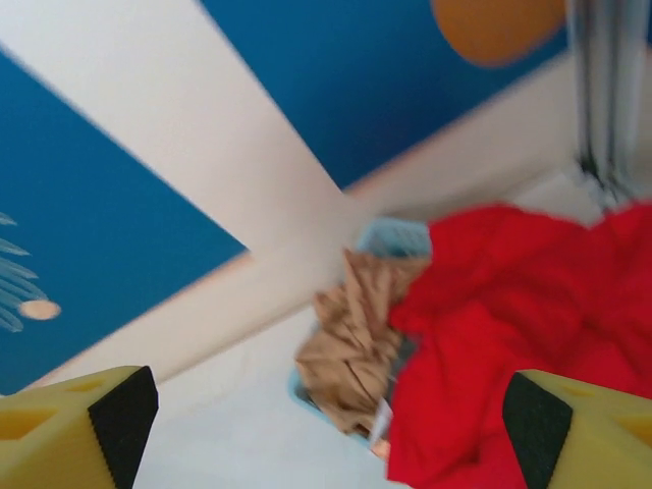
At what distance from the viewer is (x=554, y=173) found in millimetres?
473

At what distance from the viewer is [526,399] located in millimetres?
85

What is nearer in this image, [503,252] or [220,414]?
[503,252]

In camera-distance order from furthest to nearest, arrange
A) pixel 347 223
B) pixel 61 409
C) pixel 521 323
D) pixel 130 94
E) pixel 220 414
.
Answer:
pixel 220 414
pixel 347 223
pixel 130 94
pixel 521 323
pixel 61 409

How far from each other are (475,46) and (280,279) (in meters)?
0.323

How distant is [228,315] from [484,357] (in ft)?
1.147

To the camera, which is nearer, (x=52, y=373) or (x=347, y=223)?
(x=347, y=223)

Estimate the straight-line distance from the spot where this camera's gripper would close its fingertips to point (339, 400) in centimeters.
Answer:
28.8

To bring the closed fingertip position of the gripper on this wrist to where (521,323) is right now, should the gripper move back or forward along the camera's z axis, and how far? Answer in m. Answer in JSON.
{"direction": "forward", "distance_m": 0.167}

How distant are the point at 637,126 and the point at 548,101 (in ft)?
0.281

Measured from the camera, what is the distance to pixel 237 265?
0.462 metres

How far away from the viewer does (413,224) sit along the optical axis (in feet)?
1.368

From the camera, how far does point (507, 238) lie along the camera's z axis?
326mm

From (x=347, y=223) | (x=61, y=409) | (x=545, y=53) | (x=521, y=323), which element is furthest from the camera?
(x=347, y=223)

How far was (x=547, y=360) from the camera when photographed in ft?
0.798

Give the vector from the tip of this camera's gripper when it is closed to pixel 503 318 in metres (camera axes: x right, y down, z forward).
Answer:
(0.118, 0.016, 0.172)

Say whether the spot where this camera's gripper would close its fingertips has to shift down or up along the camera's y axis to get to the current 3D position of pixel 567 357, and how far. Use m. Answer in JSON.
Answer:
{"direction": "down", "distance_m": 0.037}

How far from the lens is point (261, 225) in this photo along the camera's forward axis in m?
0.428

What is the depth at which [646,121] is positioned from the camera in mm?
376

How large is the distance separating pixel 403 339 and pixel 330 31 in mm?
258

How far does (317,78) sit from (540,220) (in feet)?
0.706

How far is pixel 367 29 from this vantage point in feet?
1.012

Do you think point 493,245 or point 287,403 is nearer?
point 493,245

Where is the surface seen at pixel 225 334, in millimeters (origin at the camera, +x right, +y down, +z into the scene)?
(-136, 125, 554)

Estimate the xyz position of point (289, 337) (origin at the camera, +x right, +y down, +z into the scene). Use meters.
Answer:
(-0.045, 0.122, 0.524)

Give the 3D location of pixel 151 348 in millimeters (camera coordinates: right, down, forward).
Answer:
(-233, 141, 537)

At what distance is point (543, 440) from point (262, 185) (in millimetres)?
343
